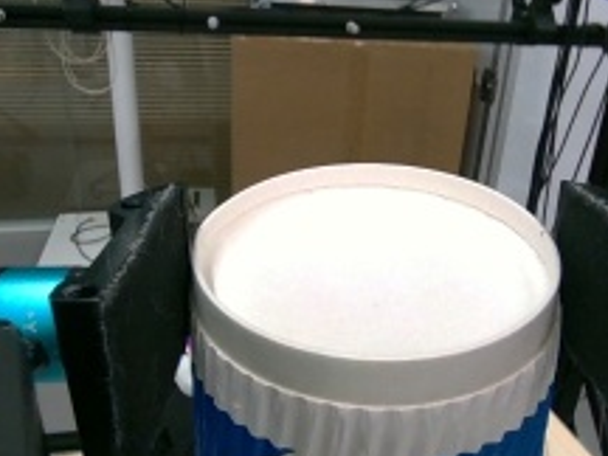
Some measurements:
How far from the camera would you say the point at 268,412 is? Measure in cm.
8.1
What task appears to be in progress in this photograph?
A gripper appears to be grasping or positioning itself around a round container.
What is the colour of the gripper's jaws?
Black
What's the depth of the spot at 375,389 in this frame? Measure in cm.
7.7
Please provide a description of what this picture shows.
The picture shows a cylindrical container with a white round top between two black gripper jaws, with a brown cardboard panel, window blinds and cables in the background.
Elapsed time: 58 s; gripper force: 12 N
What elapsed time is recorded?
58 s
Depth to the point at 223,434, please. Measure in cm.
8.8
